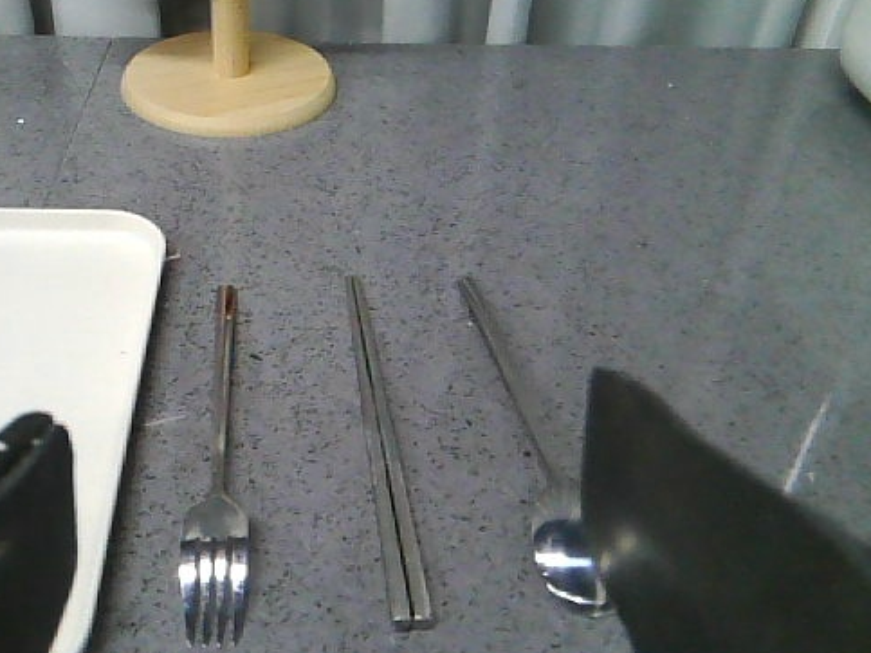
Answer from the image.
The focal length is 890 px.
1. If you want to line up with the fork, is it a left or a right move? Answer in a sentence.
It's left for the fork.
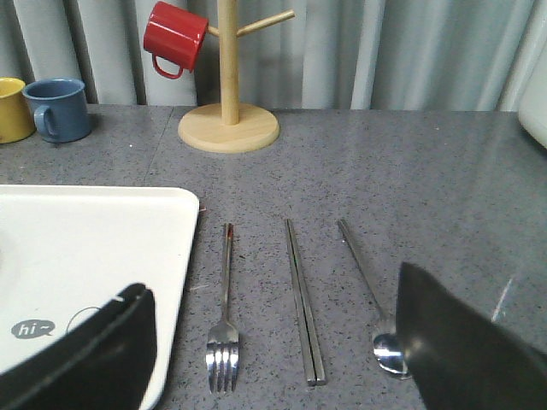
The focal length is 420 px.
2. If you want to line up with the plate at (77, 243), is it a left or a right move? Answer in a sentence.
It's left for the plate.
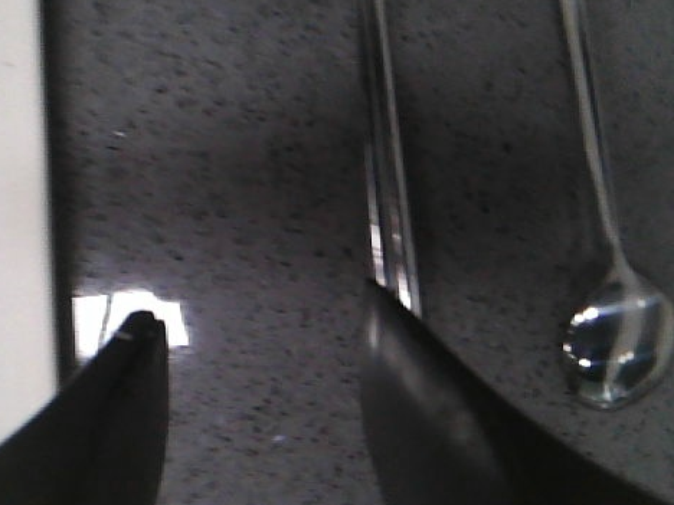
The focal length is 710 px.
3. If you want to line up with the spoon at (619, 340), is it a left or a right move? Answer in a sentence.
It's right for the spoon at (619, 340).
